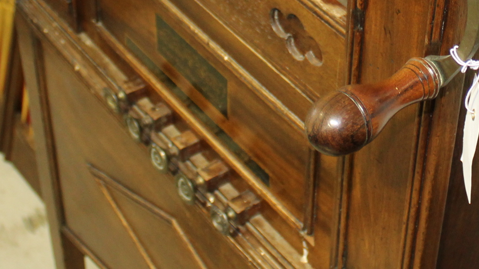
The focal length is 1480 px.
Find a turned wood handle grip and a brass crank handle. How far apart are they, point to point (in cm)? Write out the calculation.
Turned wood handle grip: pixel (368, 107), depth ~ 101.4 cm
Brass crank handle: pixel (417, 73), depth ~ 105.6 cm
Difference across the image ~ 4.0 cm
Depth difference = 105.6 - 101.4 = 4.2 cm
Straight-line distance = sqrt(difference across the image**2 + depth difference**2) = sqrt(4.0**2 + 4.2**2) = 5.8 cm
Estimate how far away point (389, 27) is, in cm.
112.9
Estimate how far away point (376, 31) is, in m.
1.145
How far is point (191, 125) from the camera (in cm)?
151.2
